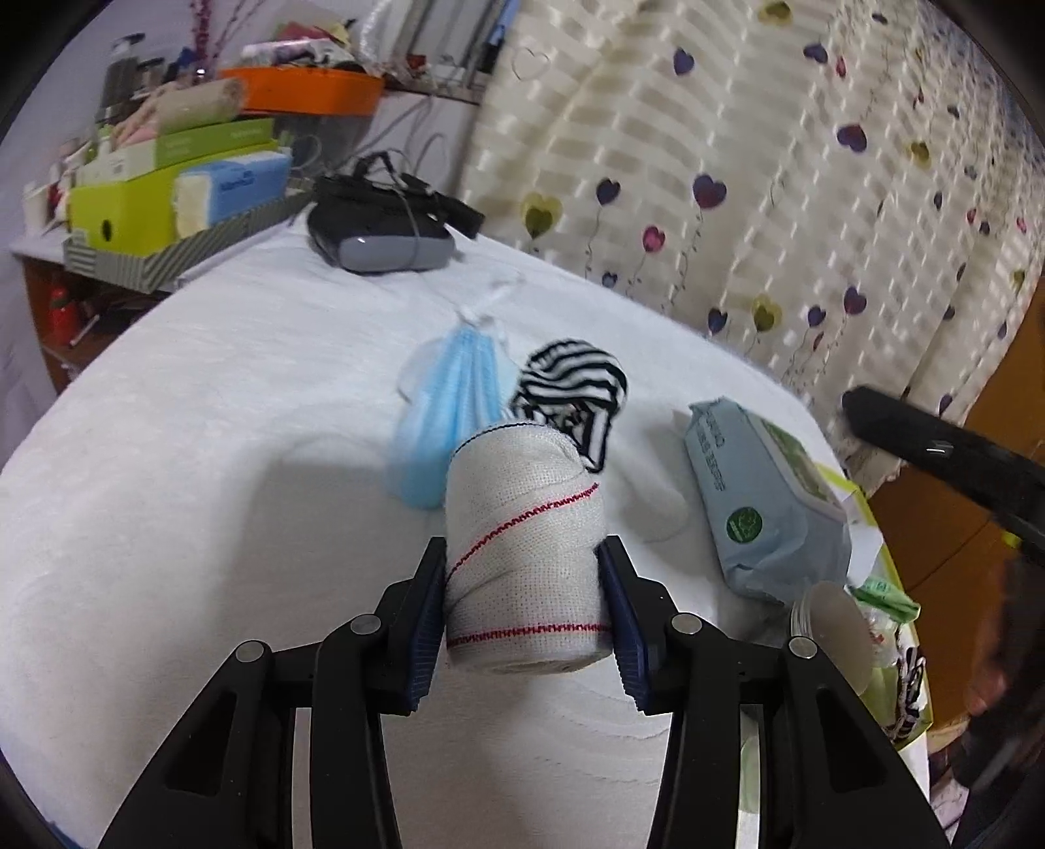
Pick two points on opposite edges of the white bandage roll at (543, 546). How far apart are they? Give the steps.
Real span ≈ 4.0 cm
Opposite edges: (447, 551), (597, 544)
Span in the image = √((597 - 447)² + (551 - 544)²) = 150 px
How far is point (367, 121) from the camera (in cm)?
51.9
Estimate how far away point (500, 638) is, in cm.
8.6
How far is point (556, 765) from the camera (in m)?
0.121
